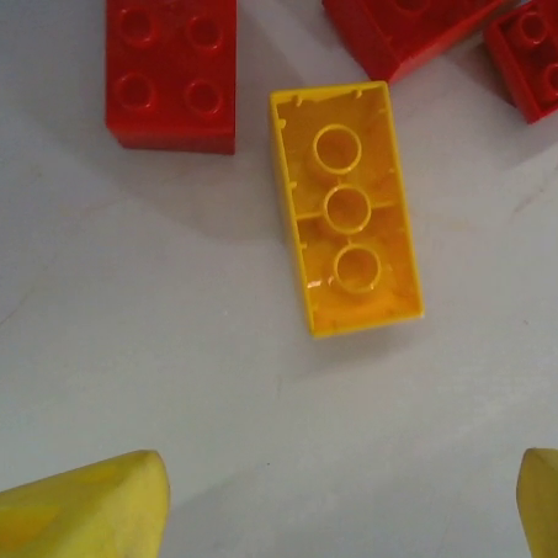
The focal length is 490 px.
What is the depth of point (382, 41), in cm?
12.7
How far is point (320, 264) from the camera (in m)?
0.128
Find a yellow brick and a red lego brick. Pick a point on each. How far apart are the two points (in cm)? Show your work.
Yellow brick: pixel (335, 141), depth ≈ 12.8 cm
Red lego brick: pixel (170, 48), depth ≈ 11.9 cm
Gap in the image plane ≈ 4.6 cm
Depth gap = 12.8 − 11.9 = 0.9 cm
Distance = √(gap in the image plane² + depth gap²) = √(4.6² + 0.9²) = 4.7 cm
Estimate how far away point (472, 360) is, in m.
0.158
